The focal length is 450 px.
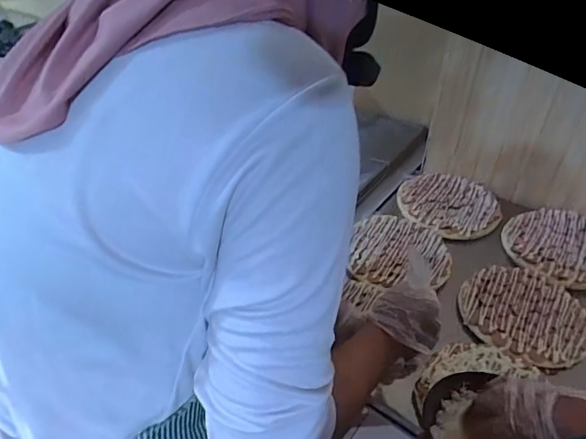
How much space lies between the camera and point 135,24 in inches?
11.55

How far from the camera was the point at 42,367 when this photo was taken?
34.4 cm

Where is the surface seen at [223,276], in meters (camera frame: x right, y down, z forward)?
(-0.048, 0.039, 0.310)

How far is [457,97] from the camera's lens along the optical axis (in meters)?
1.001

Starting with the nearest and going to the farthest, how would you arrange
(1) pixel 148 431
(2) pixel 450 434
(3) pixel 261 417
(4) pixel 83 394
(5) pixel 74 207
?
(5) pixel 74 207 < (3) pixel 261 417 < (4) pixel 83 394 < (1) pixel 148 431 < (2) pixel 450 434

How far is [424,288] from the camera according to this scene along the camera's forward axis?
0.608 meters

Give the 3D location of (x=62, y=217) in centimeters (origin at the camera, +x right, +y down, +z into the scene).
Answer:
(-15.1, -0.1, 28.8)

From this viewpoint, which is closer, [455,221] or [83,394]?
[83,394]

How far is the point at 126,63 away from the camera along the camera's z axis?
0.932 feet

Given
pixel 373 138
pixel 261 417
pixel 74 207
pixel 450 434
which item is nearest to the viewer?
pixel 74 207

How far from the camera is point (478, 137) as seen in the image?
3.418ft

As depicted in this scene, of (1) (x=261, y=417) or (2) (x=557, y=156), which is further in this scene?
(2) (x=557, y=156)

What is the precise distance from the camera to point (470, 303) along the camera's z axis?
809mm

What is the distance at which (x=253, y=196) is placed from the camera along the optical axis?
28.7cm

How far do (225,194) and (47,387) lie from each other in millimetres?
226

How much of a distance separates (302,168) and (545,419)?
0.328m

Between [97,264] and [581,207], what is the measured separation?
0.989 meters

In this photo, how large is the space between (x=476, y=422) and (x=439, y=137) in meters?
0.719

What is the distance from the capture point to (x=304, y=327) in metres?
0.319

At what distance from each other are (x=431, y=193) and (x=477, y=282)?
0.252m

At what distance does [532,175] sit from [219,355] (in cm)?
88.6

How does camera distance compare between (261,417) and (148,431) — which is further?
(148,431)

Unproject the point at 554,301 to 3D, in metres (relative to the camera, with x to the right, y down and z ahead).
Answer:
(0.442, 0.139, 0.805)
